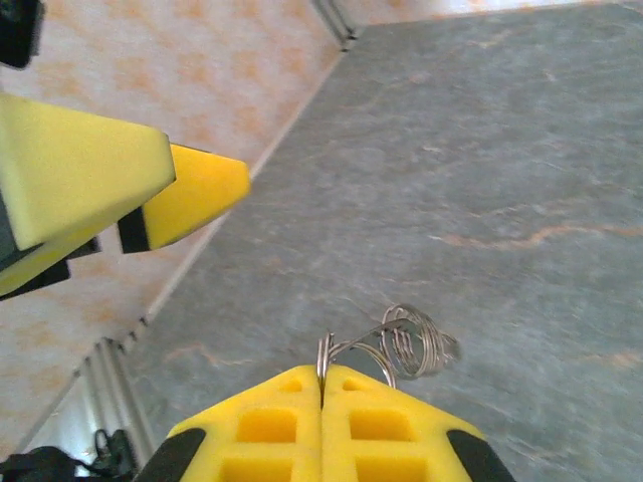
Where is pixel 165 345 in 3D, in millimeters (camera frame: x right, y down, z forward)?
(-236, 159, 575)

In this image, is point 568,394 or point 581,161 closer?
point 568,394

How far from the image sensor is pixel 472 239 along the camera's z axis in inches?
14.73

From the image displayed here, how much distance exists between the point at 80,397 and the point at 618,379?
72.8cm

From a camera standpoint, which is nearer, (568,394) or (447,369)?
(568,394)

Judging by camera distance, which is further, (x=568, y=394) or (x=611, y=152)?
(x=611, y=152)

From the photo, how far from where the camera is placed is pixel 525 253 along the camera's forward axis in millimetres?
338

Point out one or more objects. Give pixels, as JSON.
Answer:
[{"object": "thin coiled wire", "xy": [412, 342]}]

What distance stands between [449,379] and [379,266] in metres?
0.138

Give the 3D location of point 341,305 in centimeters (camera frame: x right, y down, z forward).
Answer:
(1.7, 7.4, 42.6)

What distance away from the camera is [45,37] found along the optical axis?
514mm

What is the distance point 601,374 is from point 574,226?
0.393 ft

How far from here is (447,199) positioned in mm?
412

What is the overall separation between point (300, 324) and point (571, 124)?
34.3 centimetres

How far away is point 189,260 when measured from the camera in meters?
0.659

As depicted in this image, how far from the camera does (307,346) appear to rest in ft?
1.394

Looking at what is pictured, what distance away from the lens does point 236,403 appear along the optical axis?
7.3 cm

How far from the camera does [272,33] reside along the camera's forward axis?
27.19 inches
